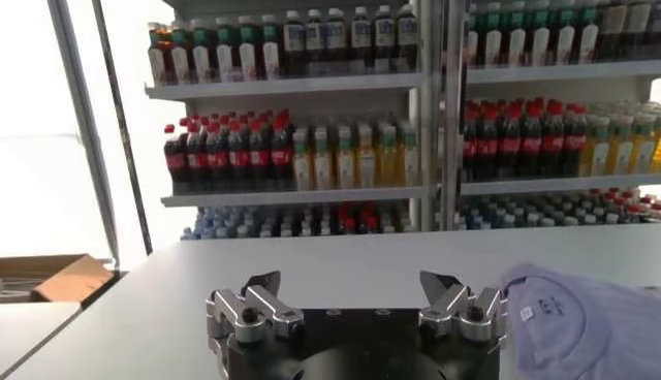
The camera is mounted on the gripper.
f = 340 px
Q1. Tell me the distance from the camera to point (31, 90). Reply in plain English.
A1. The distance from the camera to point (31, 90) comes out to 169.0 cm.

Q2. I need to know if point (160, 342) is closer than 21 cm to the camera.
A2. No

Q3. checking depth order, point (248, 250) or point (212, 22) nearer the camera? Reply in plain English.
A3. Between point (212, 22) and point (248, 250), the nearer to the camera turns out to be point (248, 250).

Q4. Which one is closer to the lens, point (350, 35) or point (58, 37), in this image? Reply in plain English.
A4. Comparing point (350, 35) and point (58, 37), the smaller distance from the camera belongs to point (350, 35).

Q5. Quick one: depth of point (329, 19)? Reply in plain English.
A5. The estimated depth of point (329, 19) from the camera is 103.2 cm.

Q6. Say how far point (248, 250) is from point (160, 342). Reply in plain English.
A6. distance from point (248, 250) to point (160, 342) is roughly 22.3 cm

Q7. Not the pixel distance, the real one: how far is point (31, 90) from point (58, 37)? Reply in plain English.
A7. Measured point to point, point (31, 90) and point (58, 37) are 33.1 cm apart.

